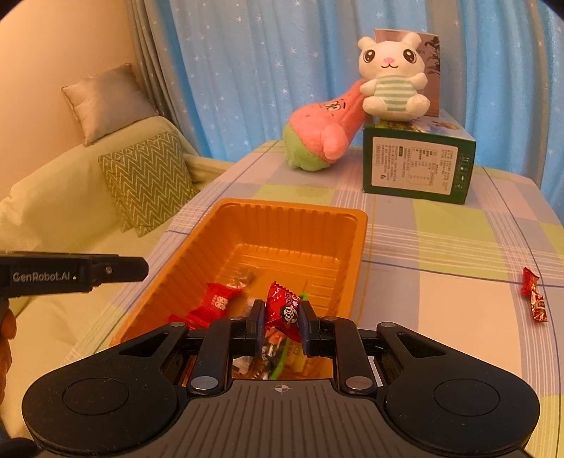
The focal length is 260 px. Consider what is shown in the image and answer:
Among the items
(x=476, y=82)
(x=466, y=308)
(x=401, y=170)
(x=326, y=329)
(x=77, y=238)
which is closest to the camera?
(x=326, y=329)

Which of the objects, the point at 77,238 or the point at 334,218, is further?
the point at 77,238

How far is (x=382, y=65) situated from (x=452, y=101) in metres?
0.293

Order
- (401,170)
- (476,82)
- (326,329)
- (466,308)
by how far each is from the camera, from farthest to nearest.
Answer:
(476,82) > (401,170) > (466,308) > (326,329)

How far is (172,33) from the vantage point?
36.40 inches

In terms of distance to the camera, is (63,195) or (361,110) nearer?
(361,110)

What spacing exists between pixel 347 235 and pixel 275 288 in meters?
0.204

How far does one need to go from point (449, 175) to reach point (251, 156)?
0.485 meters

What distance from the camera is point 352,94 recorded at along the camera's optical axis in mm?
487

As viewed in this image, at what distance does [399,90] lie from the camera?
1.162 feet

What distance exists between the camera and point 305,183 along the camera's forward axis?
0.518m

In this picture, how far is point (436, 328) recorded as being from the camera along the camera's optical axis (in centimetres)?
25.1

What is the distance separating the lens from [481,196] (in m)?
0.417

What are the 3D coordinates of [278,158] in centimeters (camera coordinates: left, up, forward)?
(0.6, 21.2, 63.4)

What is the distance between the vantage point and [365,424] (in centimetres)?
4.2

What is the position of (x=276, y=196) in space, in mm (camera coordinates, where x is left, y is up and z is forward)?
(7, 90, 494)

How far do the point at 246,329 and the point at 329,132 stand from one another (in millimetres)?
465

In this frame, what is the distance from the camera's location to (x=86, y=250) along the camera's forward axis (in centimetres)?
103.3

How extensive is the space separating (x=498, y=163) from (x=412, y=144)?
1.548 ft

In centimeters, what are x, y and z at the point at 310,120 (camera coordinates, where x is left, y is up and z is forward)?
(-6.0, 25.3, 49.6)

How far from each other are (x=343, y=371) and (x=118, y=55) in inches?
69.11

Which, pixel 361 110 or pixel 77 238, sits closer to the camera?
pixel 361 110

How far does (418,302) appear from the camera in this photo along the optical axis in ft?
0.925
